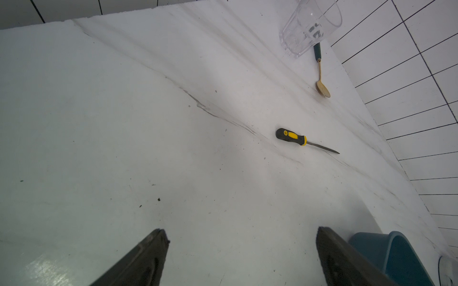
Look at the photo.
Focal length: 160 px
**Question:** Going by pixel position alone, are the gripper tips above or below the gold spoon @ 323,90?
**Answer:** below

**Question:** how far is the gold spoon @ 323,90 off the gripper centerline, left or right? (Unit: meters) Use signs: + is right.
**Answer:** 0.193

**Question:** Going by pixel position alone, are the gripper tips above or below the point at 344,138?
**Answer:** below

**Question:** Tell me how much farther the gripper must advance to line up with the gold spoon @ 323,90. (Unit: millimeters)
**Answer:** 301

